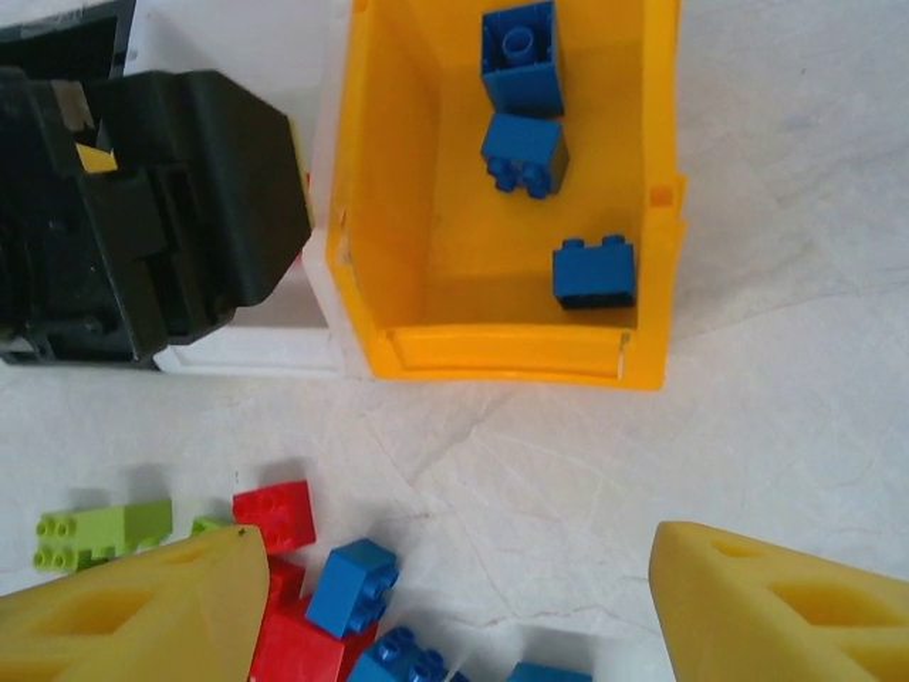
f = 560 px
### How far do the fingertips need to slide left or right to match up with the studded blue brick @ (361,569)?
Left: 3.8 centimeters.

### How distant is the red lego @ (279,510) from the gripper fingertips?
19.6 centimeters.

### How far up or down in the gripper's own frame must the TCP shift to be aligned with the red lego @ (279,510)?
Down: 11.6 centimeters.

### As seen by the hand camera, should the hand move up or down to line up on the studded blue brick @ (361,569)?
Down.

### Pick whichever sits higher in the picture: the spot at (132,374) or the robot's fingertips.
The spot at (132,374).

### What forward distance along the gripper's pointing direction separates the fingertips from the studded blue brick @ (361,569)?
10.0 centimeters.

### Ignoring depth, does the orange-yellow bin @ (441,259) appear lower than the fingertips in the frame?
No.

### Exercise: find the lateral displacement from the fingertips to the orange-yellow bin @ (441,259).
Left: 0.6 centimeters.

